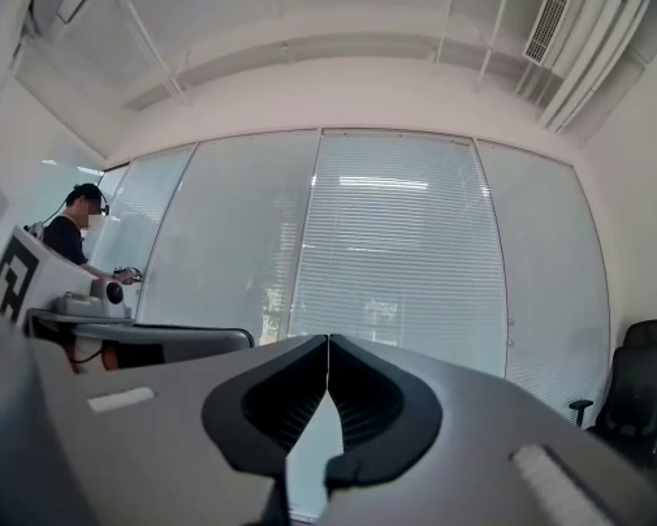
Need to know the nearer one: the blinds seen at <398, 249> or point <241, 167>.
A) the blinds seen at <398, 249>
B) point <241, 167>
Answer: A
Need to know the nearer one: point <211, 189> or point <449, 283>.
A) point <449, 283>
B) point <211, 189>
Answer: A
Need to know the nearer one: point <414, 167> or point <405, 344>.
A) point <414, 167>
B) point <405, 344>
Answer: B
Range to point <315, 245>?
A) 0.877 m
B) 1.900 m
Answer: A
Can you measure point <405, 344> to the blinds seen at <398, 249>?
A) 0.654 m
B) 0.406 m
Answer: B
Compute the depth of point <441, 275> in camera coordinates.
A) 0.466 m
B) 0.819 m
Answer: B
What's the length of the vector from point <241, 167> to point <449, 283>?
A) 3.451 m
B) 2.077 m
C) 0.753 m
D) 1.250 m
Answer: D
